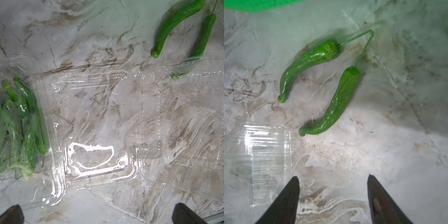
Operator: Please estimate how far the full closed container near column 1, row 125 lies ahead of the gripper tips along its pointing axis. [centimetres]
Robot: 11.4 centimeters along the approach axis.
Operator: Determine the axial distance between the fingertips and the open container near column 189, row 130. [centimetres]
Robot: Approximately 19.0 centimeters.
